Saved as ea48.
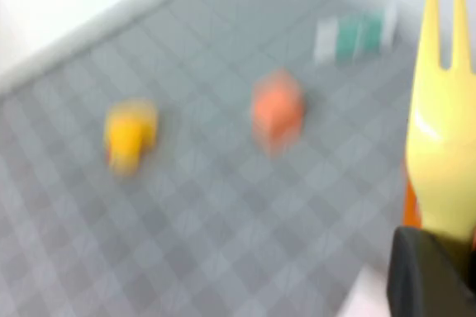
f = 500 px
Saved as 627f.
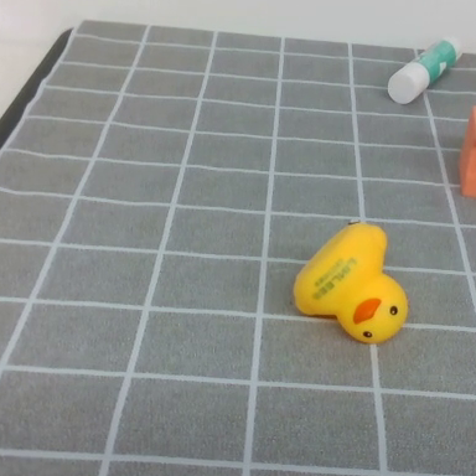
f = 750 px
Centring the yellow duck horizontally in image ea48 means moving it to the right.
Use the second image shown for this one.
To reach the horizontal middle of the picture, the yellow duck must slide left.
